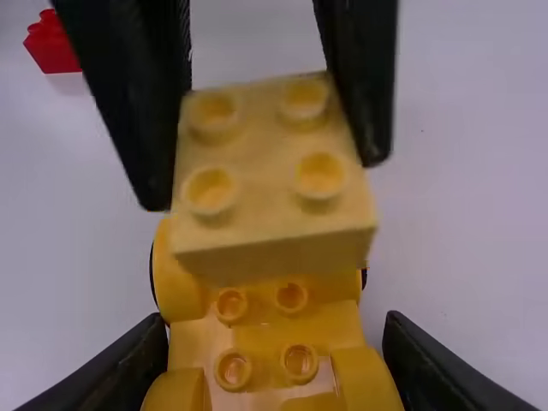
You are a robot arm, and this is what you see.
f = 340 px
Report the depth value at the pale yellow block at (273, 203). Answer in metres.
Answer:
0.054
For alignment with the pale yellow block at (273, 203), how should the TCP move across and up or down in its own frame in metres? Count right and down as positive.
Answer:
-0.001, -0.050
